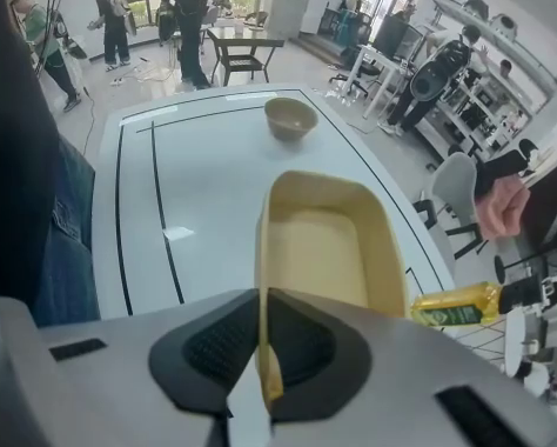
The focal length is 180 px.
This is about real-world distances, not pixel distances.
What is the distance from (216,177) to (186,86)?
2.232 m

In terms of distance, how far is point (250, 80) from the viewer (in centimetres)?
186.8

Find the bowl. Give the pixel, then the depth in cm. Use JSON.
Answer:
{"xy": [290, 117], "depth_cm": 36.5}

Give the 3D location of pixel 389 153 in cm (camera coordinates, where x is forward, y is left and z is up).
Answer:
(177.2, -129.6, 76.5)

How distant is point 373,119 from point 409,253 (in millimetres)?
2466

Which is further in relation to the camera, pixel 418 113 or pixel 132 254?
pixel 418 113

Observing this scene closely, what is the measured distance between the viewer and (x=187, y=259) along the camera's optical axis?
0.752 ft

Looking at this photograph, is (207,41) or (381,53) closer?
(381,53)

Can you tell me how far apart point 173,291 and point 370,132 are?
7.852 ft

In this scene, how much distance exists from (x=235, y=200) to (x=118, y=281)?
0.714 ft

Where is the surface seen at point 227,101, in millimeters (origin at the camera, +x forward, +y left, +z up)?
(372, 127, 308)

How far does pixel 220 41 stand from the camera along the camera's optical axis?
3.064ft

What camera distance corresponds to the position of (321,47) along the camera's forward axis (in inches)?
112.13

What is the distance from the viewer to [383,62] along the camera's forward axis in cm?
137.2

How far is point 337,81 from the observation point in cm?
234.3

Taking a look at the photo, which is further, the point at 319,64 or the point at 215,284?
the point at 319,64

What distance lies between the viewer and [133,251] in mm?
211

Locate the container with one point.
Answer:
(333, 239)

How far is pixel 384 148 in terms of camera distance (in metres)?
1.788
